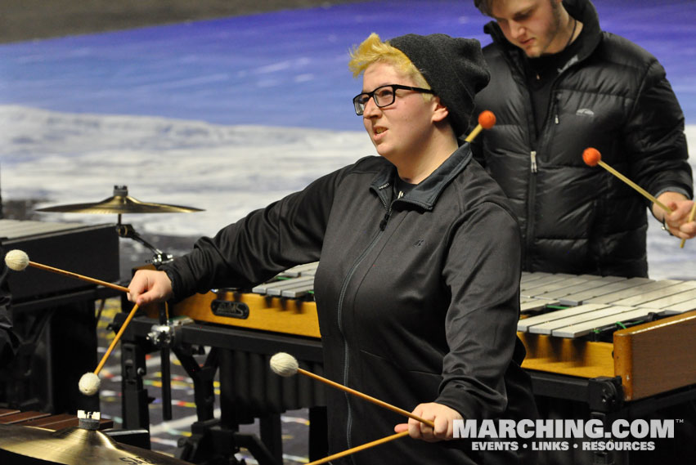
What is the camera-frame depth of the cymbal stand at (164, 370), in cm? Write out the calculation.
Edge pixels: (160, 305), (170, 420)
Physical size across the line of sight ~ 38.4 cm
Apparent size = sqrt((170 - 160)**2 + (420 - 305)**2) = 115 px
Focal length ~ 2240 px
Distance = focal length * physical size / apparent size = 2240 * 38.4 / 115 = 748.0 cm
